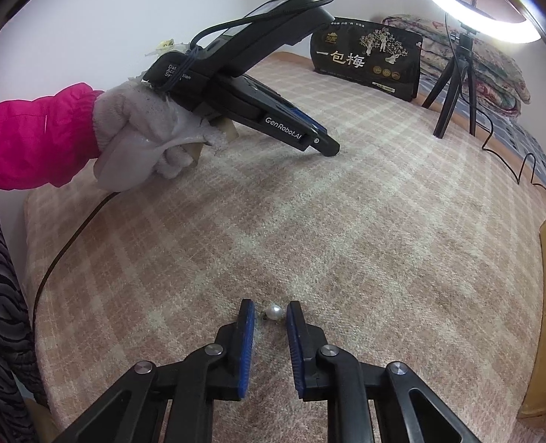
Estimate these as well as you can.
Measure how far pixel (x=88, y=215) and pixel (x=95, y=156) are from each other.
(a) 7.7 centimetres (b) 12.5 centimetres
a
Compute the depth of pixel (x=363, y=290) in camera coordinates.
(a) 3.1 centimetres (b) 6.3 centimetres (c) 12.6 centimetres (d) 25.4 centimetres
c
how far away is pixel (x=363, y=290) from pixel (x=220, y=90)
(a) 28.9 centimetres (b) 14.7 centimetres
b
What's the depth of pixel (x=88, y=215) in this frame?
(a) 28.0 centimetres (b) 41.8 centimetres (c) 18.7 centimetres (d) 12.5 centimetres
c
